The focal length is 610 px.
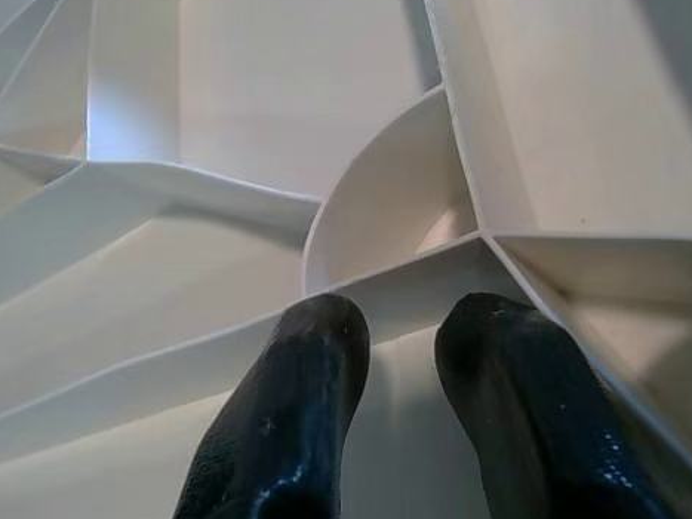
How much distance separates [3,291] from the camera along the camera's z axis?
0.235 meters

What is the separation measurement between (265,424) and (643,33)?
11.7 centimetres

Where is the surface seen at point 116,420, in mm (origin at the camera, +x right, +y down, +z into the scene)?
(-65, 46, 170)

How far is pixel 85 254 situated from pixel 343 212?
0.130 m

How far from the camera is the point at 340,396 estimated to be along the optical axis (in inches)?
3.01

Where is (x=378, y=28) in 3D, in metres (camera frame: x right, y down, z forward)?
(0.009, -0.065, 0.167)

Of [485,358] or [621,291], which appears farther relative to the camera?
[621,291]

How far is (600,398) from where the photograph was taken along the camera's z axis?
66 millimetres

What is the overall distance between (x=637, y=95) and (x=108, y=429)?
0.163 m

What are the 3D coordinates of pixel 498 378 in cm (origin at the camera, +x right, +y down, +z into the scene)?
(1.9, 1.5, 7.2)

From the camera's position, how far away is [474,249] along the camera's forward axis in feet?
0.371

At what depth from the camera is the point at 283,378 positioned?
71 mm

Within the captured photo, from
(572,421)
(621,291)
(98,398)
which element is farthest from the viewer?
(98,398)

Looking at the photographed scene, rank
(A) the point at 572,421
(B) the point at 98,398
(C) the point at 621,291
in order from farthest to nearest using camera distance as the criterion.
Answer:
(B) the point at 98,398, (C) the point at 621,291, (A) the point at 572,421

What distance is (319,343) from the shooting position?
79 mm

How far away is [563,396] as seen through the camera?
0.210ft

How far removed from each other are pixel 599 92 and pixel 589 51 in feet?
0.039

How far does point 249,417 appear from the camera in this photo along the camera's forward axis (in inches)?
2.62

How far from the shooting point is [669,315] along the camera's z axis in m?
0.102

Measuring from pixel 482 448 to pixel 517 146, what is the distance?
0.236 ft

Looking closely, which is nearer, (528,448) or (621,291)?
(528,448)

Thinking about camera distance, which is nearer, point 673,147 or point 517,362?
point 517,362

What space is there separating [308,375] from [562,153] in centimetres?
8.3
